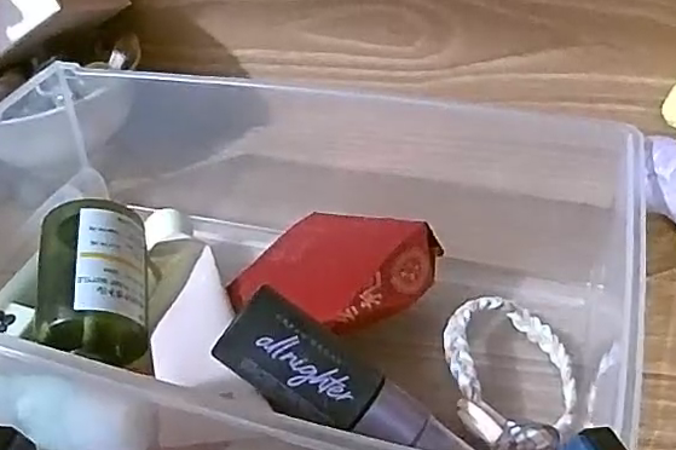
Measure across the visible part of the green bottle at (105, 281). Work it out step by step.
Physical span ~ 4.0 cm
Edge pixels: (37, 276), (147, 285)
Span in the image = sqrt((147 - 37)**2 + (285 - 276)**2) = 110 px
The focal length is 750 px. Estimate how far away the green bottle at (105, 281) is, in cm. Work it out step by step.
Distance = focal length * physical span / span in the image = 750 * 4.0 / 110 = 27.3 cm
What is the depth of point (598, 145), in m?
0.259
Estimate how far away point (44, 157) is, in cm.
33.3
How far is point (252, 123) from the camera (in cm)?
30.9
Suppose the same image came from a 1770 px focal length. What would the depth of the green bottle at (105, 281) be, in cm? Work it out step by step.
Distance = focal length * physical span / span in the image = 1770 * 4.0 / 110 = 64.4 cm
